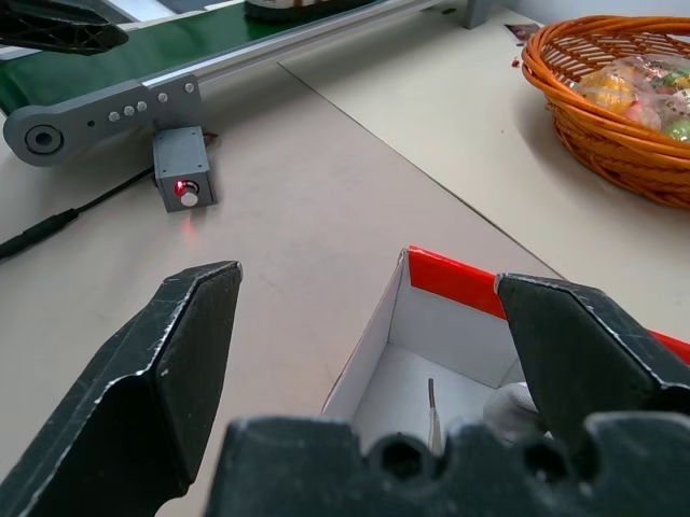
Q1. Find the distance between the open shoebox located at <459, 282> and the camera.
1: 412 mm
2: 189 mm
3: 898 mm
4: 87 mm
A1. 2

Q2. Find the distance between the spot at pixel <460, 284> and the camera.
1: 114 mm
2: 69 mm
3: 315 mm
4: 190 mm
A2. 4

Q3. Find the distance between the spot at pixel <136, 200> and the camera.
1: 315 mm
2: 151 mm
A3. 1

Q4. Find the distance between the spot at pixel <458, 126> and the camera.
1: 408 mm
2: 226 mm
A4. 1

